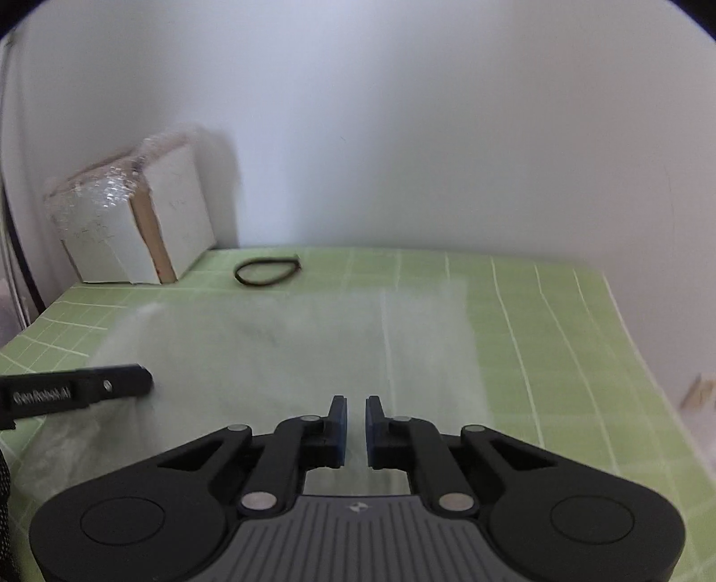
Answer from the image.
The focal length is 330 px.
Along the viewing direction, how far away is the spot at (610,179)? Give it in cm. Estimated at 27.7 centimeters.
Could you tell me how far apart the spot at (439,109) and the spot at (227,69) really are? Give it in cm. Around 24.3 centimeters.
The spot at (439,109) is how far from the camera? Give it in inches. 11.5 inches or so.
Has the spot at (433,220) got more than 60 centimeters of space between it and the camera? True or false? False
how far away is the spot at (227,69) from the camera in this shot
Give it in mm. About 267 millimeters.
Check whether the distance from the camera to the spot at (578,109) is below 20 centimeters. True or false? False
